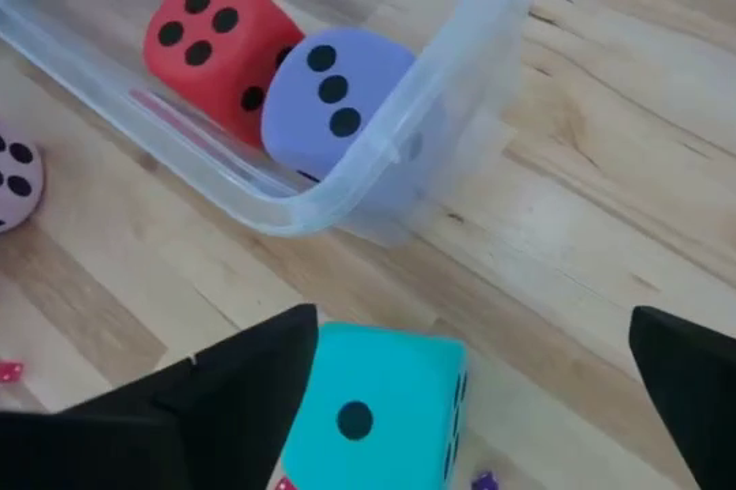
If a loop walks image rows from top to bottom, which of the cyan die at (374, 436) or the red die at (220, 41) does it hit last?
the cyan die
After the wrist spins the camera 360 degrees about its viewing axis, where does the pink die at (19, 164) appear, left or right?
left
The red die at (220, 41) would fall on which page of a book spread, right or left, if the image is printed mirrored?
right
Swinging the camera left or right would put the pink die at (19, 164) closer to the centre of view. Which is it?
left
